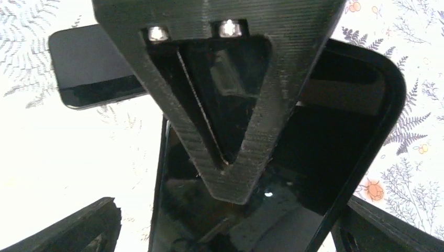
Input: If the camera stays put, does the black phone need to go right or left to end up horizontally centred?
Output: right
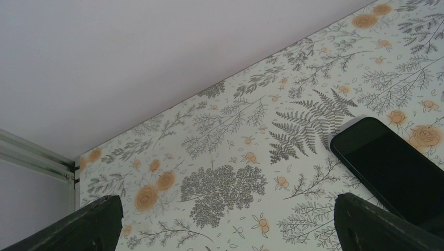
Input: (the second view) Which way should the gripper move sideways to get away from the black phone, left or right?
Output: left
